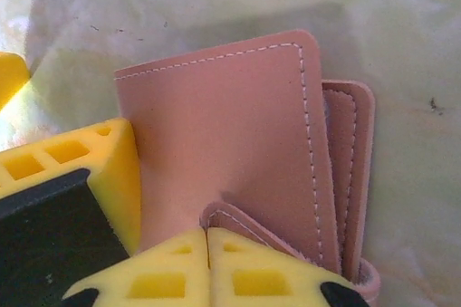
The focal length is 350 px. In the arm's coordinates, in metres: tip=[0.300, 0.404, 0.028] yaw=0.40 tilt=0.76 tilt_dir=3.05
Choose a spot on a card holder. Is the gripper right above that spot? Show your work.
Card holder: pixel (227, 126)
Where the gripper would land: (247, 223)
Error right in the image ≈ 0.002 m
Error up in the image ≈ 0.032 m
Image right, in the arm's axes = (cos(yaw), sin(yaw)) = (cos(0.40), sin(0.40)) = (0.921, 0.389)
Image up, in the arm's axes = (-sin(yaw), cos(yaw)) = (-0.389, 0.921)
Move = error right × image right + error up × image up = 0.002 × (0.921, 0.389) + 0.032 × (-0.389, 0.921) = (-0.011, 0.030) m
Goal = tip + move = (0.300, 0.404) + (-0.011, 0.030) = (0.289, 0.434) m
Length of the move = √((-0.011)² + 0.030²) = 0.032 m
Lined up (within 0.02 m)? 0.032 ≥ 0.02, so no
